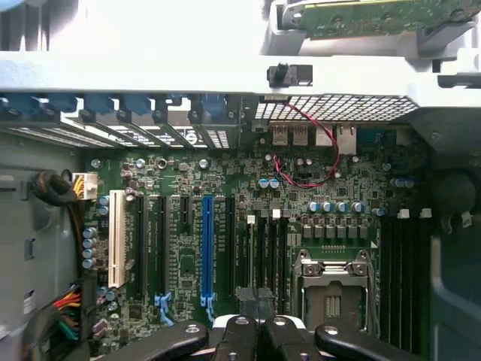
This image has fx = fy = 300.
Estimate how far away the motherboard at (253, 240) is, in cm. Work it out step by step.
Physical size ≈ 27.4 cm
Endpoints: (84, 253), (380, 231)
Apparent size = √((380 - 84)² + (253 - 231)²) = 297 px
Distance = focal length × physical size / apparent size = 300 × 27.4 / 297 = 27.7 cm
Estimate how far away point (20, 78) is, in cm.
12.6
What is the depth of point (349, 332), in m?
0.089
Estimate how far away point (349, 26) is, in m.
0.252
